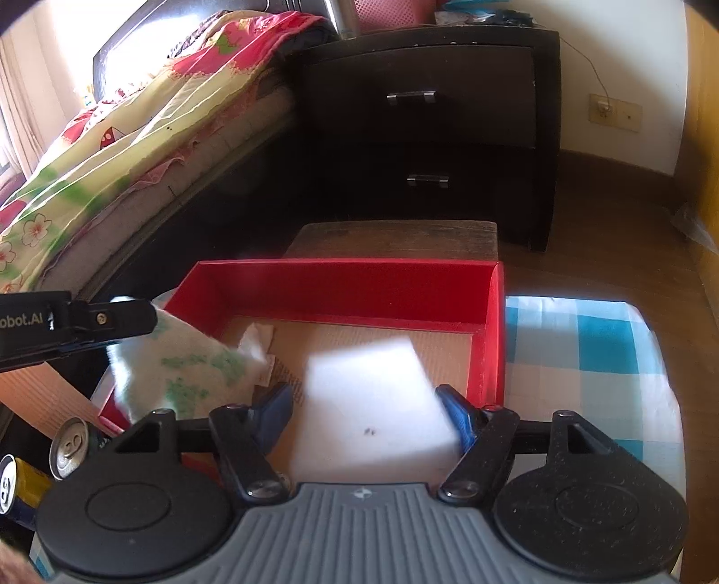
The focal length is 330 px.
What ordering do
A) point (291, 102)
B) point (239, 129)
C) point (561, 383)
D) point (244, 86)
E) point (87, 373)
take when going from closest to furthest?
point (561, 383), point (87, 373), point (244, 86), point (239, 129), point (291, 102)

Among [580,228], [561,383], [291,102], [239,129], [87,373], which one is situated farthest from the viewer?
[580,228]

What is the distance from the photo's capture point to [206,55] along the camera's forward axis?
527 mm

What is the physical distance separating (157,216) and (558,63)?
687 millimetres

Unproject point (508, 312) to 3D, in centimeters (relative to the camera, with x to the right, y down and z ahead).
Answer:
(12.5, 0.0, 27.0)

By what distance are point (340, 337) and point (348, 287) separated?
0.153ft

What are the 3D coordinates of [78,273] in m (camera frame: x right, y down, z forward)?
(-0.377, -0.052, 0.325)

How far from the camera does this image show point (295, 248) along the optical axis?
0.437 meters

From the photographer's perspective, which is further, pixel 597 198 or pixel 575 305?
pixel 597 198

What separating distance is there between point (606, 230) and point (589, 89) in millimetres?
404

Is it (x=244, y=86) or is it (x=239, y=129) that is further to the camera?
(x=239, y=129)

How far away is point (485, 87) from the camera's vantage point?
1.476 feet

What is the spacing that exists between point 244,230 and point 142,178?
244 mm

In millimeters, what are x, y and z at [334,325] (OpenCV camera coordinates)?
(-25, 11, 302)

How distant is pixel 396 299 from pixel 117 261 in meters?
0.402

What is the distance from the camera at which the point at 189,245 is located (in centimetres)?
49.1

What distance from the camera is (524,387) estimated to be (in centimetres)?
22.2

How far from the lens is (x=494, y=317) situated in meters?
0.202

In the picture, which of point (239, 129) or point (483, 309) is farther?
point (239, 129)

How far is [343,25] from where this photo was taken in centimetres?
51.4

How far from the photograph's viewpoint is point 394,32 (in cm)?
44.1

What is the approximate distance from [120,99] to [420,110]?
3.215 ft

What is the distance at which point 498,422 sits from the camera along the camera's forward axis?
8.5 centimetres
